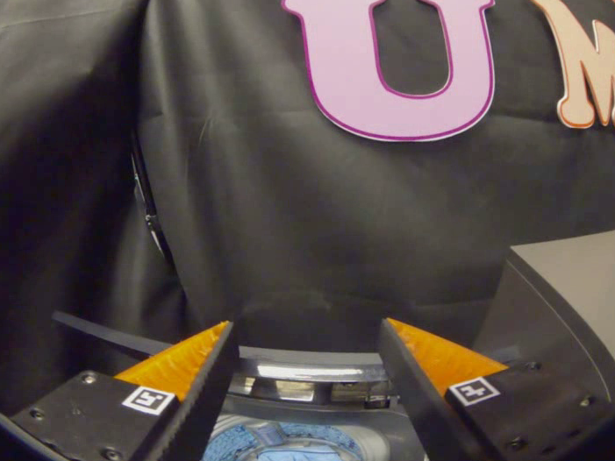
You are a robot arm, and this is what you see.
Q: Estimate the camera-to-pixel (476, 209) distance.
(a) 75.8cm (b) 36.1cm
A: (b) 36.1cm
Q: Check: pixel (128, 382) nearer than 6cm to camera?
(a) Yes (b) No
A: (b) No
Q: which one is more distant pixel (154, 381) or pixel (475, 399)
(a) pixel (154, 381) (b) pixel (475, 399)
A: (a) pixel (154, 381)
